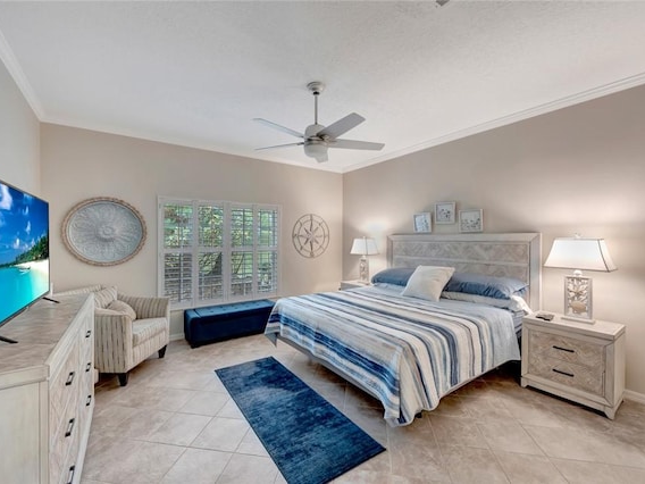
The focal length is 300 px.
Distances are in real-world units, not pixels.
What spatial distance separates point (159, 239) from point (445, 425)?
3.83 meters

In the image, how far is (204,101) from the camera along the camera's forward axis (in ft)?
9.67

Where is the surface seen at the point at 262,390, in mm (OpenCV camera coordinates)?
(-564, 1394, 2785)

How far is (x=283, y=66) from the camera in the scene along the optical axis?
7.75 feet

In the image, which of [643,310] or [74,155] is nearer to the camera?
[643,310]

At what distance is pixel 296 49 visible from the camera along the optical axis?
2162 millimetres

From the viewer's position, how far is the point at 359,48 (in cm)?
217

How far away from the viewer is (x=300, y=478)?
1.77 meters

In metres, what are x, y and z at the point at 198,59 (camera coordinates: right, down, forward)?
(-0.96, -1.40, 2.26)

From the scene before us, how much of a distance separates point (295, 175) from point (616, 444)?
4.75 meters

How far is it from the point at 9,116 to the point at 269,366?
10.5 ft

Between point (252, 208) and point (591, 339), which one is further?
point (252, 208)

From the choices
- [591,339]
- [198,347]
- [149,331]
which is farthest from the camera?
[198,347]

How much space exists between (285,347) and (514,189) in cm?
336

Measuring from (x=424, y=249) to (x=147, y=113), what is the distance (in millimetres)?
3890

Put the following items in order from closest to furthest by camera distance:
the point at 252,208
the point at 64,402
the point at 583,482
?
the point at 64,402
the point at 583,482
the point at 252,208

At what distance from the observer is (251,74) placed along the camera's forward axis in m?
2.48

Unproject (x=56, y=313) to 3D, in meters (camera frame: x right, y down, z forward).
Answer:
(-1.59, 0.42, 1.72)

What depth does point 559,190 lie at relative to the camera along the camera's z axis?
3.14 m

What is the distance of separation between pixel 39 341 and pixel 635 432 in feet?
12.4

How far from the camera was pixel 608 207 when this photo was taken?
9.36ft

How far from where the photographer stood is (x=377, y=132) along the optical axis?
3883mm

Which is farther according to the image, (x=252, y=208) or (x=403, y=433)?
(x=252, y=208)
